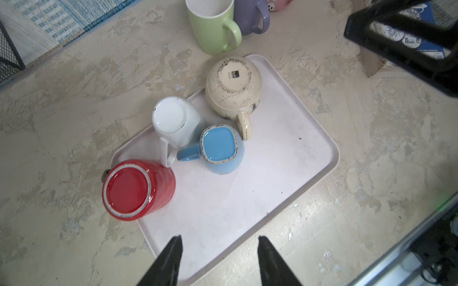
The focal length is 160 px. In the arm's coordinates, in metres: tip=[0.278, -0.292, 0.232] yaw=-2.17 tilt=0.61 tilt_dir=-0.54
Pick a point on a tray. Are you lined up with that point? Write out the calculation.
Tray: at (285, 158)
Where the gripper would land, going straight down: (226, 183)
Offset right in the picture ~ 0.112 m
Offset up in the picture ~ 0.043 m
Picture right, in the arm's axes = (cos(yaw), sin(yaw)) = (cos(-2.17), sin(-2.17)) = (-0.564, -0.826)
Picture up, in the arm's axes = (-sin(yaw), cos(yaw)) = (0.826, -0.564)
Move = offset right * picture right + offset up * picture up = 0.112 * (-0.564, -0.826) + 0.043 * (0.826, -0.564) = (-0.028, -0.117) m
New position = tip + move = (0.278, -0.292) + (-0.028, -0.117) = (0.250, -0.409) m
Distance to move = sqrt((-0.028)**2 + (-0.117)**2) = 0.120 m
Lined up (within 0.02 m)? 0.120 >= 0.02, so no
